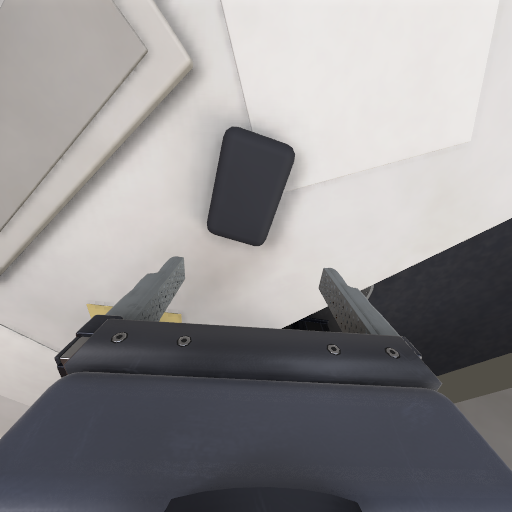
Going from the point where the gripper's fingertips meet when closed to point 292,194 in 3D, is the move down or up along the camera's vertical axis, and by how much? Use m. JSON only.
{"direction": "up", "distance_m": 0.101}

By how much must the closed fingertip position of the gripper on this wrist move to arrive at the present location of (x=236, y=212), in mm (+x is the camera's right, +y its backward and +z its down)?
(-24, -103, -72)

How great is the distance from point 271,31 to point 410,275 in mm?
1426

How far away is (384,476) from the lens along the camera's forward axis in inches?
1.55

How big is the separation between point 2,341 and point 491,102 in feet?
3.034

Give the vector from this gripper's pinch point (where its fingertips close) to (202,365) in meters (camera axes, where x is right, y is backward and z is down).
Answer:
(-0.014, 0.105, 0.018)

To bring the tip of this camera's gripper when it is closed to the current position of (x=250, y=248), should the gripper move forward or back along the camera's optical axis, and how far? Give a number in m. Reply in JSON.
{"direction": "forward", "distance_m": 0.163}

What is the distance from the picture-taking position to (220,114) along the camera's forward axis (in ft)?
0.791

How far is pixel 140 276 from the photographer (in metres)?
0.355

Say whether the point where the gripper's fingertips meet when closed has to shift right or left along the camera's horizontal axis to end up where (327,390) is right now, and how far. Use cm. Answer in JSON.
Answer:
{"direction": "right", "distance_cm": 2.1}

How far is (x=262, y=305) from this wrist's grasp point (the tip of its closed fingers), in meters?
0.236

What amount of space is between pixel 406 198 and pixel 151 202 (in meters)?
0.367

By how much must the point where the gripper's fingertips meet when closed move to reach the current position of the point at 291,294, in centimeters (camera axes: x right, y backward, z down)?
(6.7, -20.8, 5.7)

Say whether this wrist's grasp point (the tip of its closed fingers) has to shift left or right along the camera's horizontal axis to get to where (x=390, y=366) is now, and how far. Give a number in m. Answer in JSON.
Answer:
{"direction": "right", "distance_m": 0.045}

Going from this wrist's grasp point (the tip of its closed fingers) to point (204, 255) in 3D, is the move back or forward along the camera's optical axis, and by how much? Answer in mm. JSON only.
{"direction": "forward", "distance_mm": 170}

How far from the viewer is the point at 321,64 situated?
0.217m

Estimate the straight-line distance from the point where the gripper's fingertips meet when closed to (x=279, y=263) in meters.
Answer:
0.181

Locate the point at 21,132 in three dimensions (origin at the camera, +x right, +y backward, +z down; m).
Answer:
(-0.272, -0.233, -0.143)

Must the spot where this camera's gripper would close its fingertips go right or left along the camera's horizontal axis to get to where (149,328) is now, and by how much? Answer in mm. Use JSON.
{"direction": "left", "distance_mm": 35}

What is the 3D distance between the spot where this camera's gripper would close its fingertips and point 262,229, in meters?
0.125
